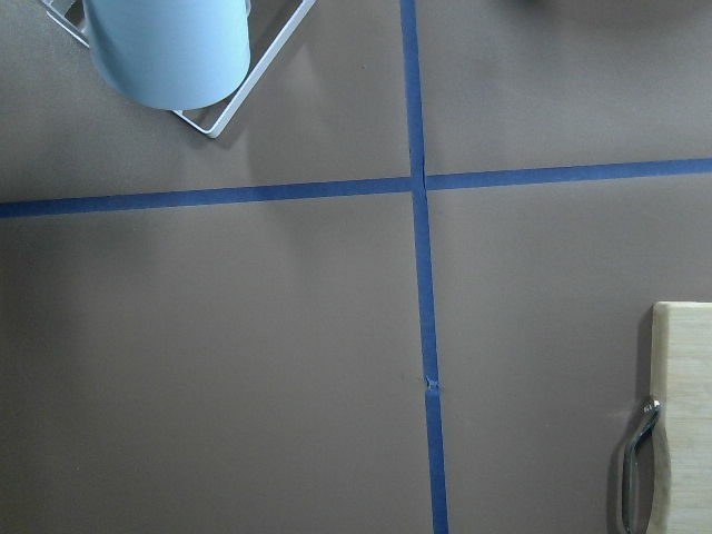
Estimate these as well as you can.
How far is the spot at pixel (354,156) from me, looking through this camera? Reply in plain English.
It's roughly 33.9 cm from the lens.
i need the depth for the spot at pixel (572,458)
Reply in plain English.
34.2 cm.
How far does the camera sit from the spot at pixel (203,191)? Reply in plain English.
Roughly 33.7 cm from the viewpoint.
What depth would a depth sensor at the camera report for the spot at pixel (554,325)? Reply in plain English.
That's 34.1 cm.
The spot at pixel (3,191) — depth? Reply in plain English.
I'd say 33.5 cm.
